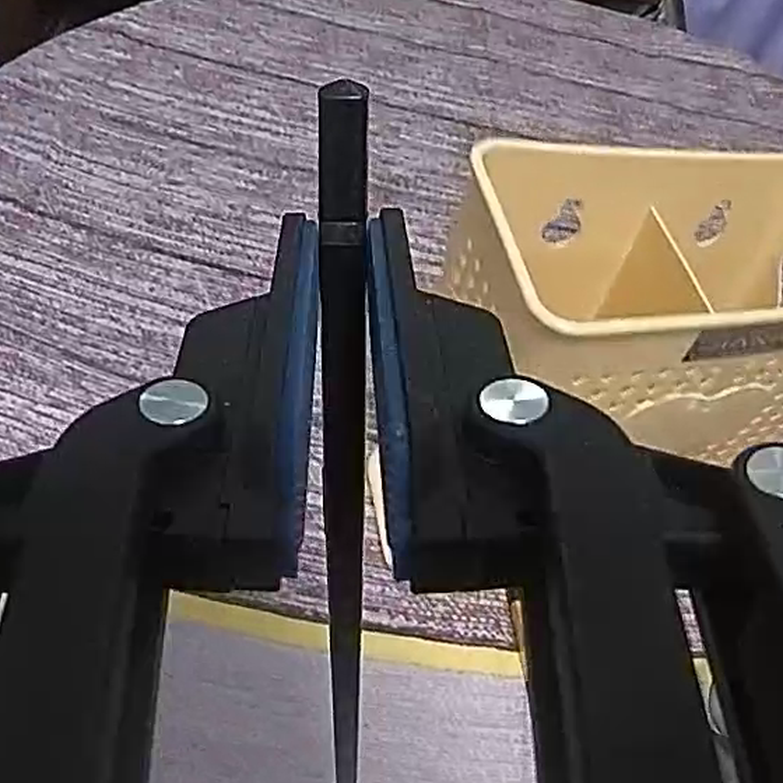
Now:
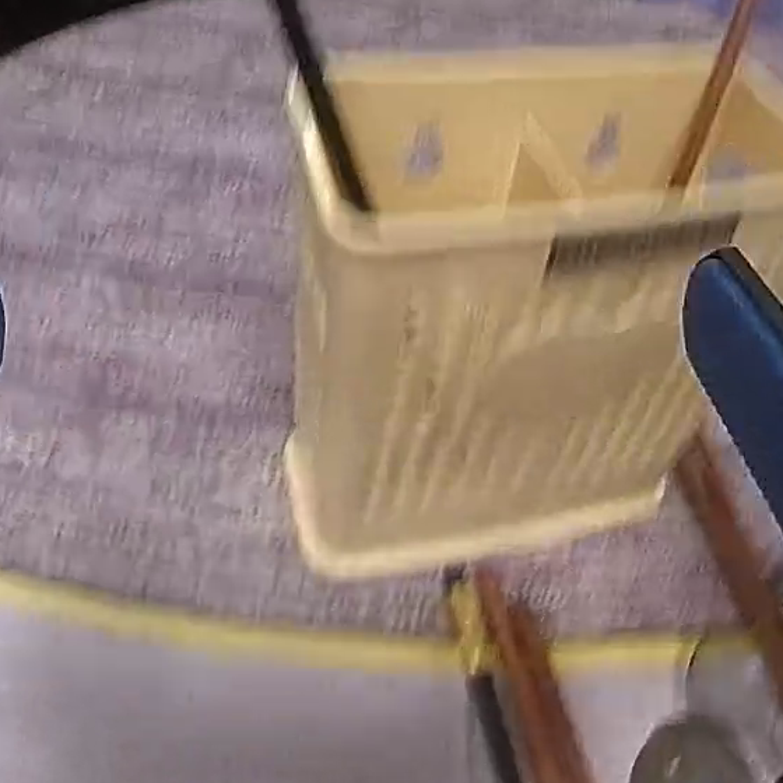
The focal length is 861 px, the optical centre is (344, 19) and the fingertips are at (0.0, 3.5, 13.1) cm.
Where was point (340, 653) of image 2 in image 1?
[418, 653]
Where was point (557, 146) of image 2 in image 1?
[674, 226]
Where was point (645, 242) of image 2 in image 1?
[763, 340]
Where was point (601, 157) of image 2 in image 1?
[707, 236]
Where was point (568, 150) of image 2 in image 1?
[681, 229]
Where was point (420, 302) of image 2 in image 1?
[585, 370]
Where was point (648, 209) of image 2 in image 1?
[776, 309]
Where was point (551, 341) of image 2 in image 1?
[671, 402]
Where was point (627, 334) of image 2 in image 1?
[725, 399]
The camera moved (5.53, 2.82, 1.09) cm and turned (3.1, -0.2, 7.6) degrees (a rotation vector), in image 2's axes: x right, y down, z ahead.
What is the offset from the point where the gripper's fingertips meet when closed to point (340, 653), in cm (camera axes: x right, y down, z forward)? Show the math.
Same point in image 1: (418, 653)
Lens distortion: too large to triangulate
Estimated depth ≈ 20.9 cm
Right of the camera ≈ -0.1 cm
Down from the camera ≈ 19.2 cm
Offset = (right, down, depth) - fingertips = (-0.1, 19.2, 20.9) - (0.0, 3.5, 13.1) = (-0.1, 15.7, 7.8) cm
Between the fingers? no
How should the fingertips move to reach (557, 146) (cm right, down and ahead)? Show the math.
Same point in image 1: (674, 226)
Lens distortion: too large to triangulate
Estimated depth ≈ 25.2 cm
Right of the camera ≈ 6.4 cm
Down from the camera ≈ 3.8 cm
Offset = (right, down, depth) - fingertips = (6.4, 3.8, 25.2) - (0.0, 3.5, 13.1) = (6.4, 0.3, 12.1) cm
Between the fingers? no
